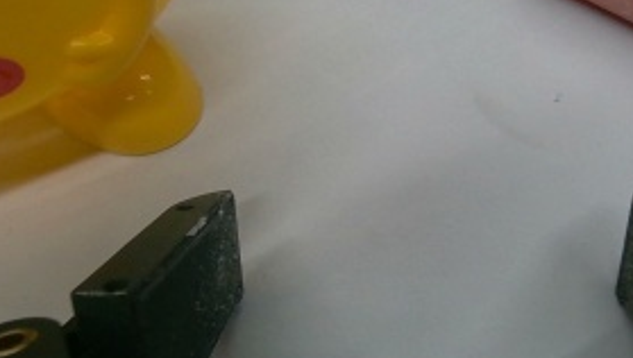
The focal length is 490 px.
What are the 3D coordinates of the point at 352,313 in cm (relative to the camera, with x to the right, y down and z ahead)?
(0.7, 2.7, 9.8)

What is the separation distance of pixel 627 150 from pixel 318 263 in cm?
7.8

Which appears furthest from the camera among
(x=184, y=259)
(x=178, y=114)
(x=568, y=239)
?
(x=178, y=114)

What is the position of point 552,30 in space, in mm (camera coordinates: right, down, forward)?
(66, -42, 131)

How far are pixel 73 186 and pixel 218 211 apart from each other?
0.053 meters

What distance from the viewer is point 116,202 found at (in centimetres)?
11.8

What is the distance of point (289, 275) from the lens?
10.4 cm

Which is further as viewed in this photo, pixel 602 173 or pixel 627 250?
pixel 602 173

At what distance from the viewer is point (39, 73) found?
0.088 metres

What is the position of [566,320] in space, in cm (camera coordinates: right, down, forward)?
(5.0, 2.8, 9.1)

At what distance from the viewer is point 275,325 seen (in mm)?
99

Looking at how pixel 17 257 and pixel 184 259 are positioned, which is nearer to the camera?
pixel 184 259

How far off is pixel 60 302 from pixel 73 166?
0.109 ft

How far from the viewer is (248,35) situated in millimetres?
141

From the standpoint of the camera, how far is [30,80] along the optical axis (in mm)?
88

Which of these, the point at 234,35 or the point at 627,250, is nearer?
the point at 627,250

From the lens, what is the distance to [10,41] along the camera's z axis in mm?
81

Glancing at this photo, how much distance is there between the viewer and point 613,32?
12.8 cm

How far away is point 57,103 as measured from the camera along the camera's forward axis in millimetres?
118

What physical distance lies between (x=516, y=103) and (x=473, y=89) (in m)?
0.011

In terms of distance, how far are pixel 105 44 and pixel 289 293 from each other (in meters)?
0.057

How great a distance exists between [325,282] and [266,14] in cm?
8.2

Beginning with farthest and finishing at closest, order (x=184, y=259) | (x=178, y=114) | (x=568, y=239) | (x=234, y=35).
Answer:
1. (x=234, y=35)
2. (x=178, y=114)
3. (x=568, y=239)
4. (x=184, y=259)
